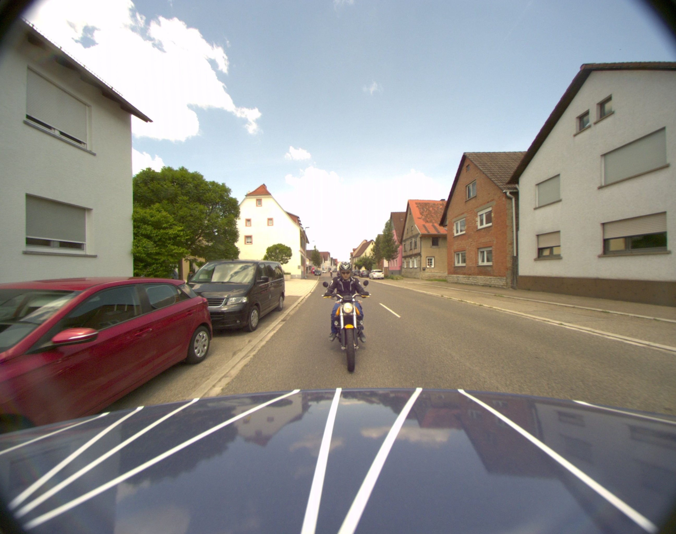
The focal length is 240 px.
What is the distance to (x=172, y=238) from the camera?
9485mm

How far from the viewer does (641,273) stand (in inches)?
322

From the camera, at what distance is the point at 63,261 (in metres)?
6.27

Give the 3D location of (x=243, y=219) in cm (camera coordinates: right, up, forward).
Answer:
(-1496, 782, 3720)

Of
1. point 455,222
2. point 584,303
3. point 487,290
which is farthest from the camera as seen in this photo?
point 455,222

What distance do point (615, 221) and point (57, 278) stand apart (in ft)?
59.3

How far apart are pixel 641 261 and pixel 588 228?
229 cm

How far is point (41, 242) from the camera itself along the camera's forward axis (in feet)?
19.6

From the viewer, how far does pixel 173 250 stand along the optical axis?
31.7 ft

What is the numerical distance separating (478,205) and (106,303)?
2044 cm

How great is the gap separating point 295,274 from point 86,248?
30262 mm

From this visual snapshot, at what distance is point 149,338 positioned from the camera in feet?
9.66

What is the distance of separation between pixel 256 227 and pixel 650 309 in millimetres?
38316

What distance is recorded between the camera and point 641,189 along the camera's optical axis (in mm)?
8157

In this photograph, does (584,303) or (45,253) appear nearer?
(45,253)

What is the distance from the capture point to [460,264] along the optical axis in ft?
68.4

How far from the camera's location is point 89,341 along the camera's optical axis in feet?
9.15

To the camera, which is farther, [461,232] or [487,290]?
[461,232]

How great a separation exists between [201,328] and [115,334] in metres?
1.36

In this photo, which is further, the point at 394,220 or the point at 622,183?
the point at 394,220

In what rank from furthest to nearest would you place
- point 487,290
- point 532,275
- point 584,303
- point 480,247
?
point 480,247, point 487,290, point 532,275, point 584,303

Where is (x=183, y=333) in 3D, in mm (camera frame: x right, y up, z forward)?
(-2353, -971, 3594)

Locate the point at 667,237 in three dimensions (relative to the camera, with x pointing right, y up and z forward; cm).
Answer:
(1034, 101, 748)
